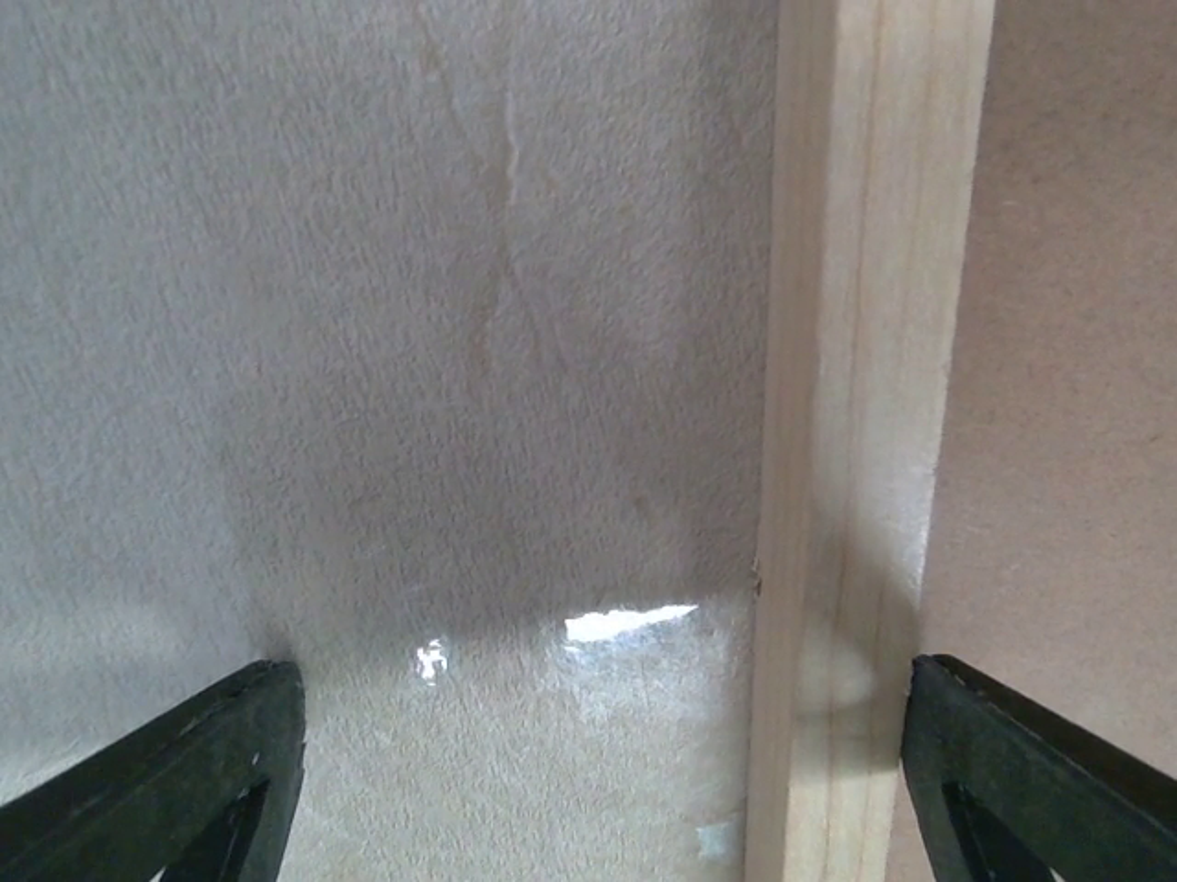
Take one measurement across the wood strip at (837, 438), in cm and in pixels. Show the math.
True span: about 2.0 cm
Opposite edges: (763, 436), (941, 443)
Apparent span = sqrt((941 - 763)^2 + (443 - 436)^2) = 178 px
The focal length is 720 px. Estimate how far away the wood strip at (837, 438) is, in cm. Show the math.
Distance from the camera = focal length * true span / apparent span = 720 * 2.0 / 178 = 8.1 cm
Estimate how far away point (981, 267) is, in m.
0.088
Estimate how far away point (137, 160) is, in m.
0.074
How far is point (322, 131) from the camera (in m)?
0.076
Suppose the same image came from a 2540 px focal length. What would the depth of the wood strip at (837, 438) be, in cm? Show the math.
Distance from the camera = focal length * true span / apparent span = 2540 * 2.0 / 178 = 28.5 cm
